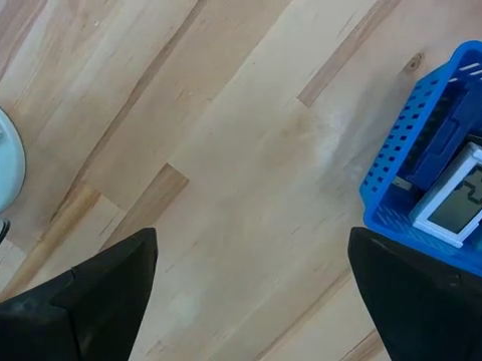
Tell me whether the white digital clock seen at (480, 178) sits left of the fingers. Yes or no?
No
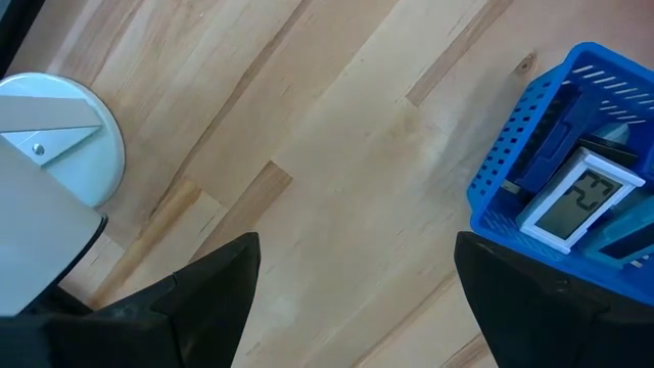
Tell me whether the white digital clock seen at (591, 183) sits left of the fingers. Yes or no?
No
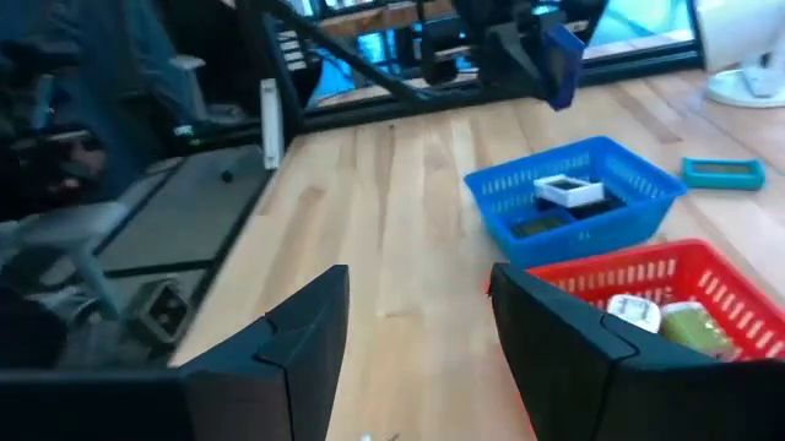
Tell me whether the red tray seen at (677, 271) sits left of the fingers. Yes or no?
No
